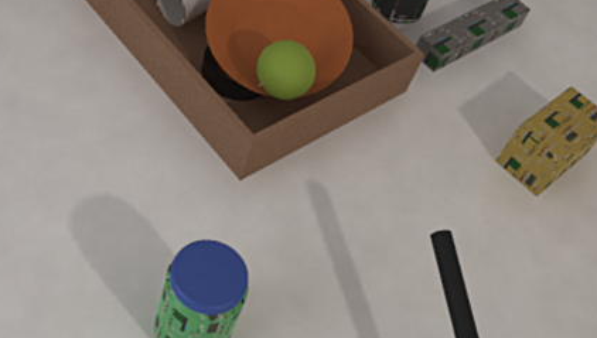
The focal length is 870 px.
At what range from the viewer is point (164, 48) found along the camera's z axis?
106.5 cm

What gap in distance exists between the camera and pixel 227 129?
103.2cm

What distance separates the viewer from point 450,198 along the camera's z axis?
3.691ft

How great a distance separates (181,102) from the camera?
1090mm

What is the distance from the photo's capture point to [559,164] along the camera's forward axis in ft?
3.64

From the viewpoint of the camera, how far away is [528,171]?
1.15 metres

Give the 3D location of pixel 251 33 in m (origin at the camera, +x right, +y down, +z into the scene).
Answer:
(-0.063, -0.182, 1.149)

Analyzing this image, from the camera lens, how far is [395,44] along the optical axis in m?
1.18

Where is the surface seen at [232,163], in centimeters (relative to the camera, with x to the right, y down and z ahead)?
(-8.0, -0.7, 105.6)

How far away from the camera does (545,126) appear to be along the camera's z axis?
1.13 metres
